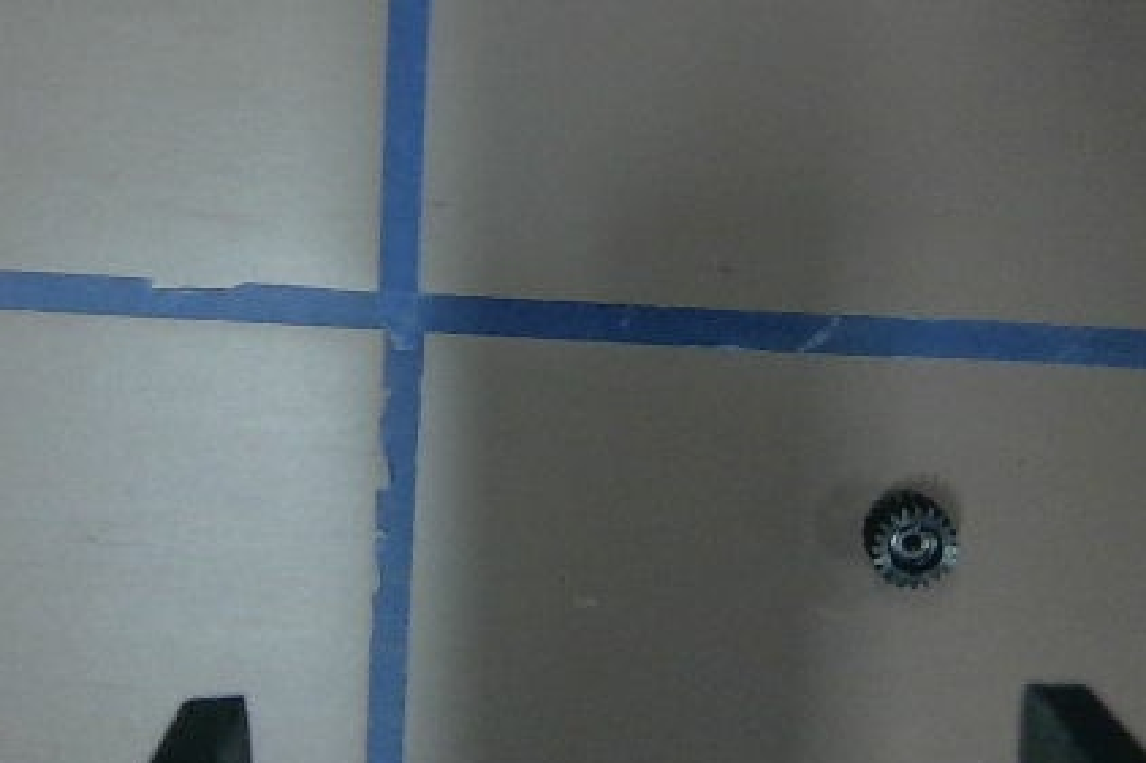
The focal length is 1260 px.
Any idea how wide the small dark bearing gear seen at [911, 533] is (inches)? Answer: Probably around 0.9 in.
